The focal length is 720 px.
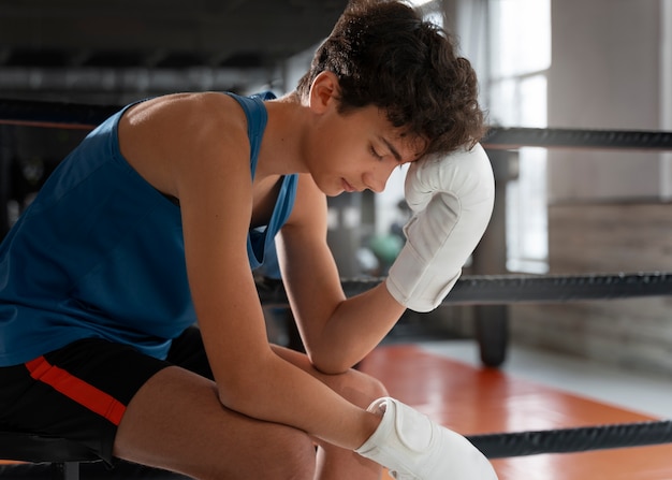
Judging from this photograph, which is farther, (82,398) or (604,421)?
(604,421)

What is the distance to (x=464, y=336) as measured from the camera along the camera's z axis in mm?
5000

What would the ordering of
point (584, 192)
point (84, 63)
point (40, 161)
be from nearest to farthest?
point (584, 192), point (40, 161), point (84, 63)

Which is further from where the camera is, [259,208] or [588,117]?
[588,117]

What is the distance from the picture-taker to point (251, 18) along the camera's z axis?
18.8ft

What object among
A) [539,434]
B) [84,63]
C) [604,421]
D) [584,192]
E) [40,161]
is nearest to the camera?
[539,434]

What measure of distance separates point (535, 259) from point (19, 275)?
4.40 m

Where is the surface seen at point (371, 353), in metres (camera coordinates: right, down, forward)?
(0.20, 0.64, 4.05)

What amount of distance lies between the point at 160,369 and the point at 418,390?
2.30 meters

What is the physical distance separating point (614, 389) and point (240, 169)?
2.83m

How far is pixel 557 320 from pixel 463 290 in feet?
10.7

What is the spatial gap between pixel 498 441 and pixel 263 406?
2.00 ft

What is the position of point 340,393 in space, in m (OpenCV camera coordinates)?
(0.01, 0.23, 1.08)

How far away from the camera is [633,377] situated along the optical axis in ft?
11.7

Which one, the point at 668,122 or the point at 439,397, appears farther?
the point at 668,122

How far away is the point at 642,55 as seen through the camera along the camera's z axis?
3725 millimetres

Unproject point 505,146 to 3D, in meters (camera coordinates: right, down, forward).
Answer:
(0.33, -0.18, 1.40)

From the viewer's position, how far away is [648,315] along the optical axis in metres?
3.68

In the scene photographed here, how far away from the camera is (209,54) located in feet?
19.4

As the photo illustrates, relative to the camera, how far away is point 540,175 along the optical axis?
190 inches

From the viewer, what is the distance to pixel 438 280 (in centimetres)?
110

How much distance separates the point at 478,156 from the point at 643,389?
261cm

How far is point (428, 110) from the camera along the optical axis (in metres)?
0.91
